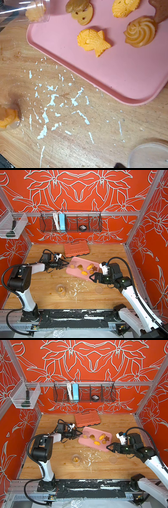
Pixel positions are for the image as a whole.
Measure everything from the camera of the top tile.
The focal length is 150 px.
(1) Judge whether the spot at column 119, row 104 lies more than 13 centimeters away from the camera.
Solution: yes
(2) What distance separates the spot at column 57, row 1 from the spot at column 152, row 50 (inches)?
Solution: Close to 8.8 inches.
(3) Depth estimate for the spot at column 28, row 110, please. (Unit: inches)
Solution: 13.6 inches.
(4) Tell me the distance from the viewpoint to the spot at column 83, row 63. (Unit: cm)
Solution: About 29.2 centimeters from the camera.
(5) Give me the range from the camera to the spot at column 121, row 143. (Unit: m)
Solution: The spot at column 121, row 143 sits about 0.250 meters away.
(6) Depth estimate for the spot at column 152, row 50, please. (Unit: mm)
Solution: Approximately 248 millimeters.
